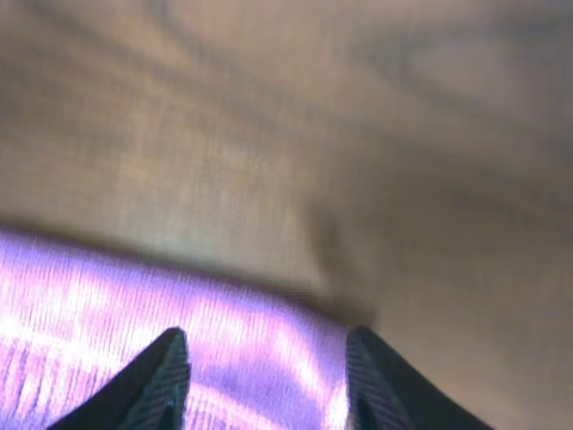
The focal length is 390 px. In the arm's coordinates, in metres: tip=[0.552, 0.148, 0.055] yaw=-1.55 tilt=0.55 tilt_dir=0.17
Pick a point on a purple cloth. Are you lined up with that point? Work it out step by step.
Purple cloth: at (23, 314)
Where the gripper would land: (277, 318)
Offset right in the image ≈ -0.110 m
Offset up in the image ≈ -0.001 m
Image right, in the arm's axes = (cos(yaw), sin(yaw)) = (cos(-1.55), sin(-1.55)) = (0.021, -1.000)
Image up, in the arm's axes = (-sin(yaw), cos(yaw)) = (1.000, 0.021)
Move = offset right × image right + offset up × image up = -0.110 × (0.021, -1.000) + (-0.001) × (1.000, 0.021) = (-0.003, 0.110) m
New position = tip + move = (0.552, 0.148) + (-0.003, 0.110) = (0.549, 0.258) m
Distance to move = √((-0.003)² + 0.110²) = 0.110 m
Lined up (within 0.02 m)? 0.110 ≥ 0.02, so no
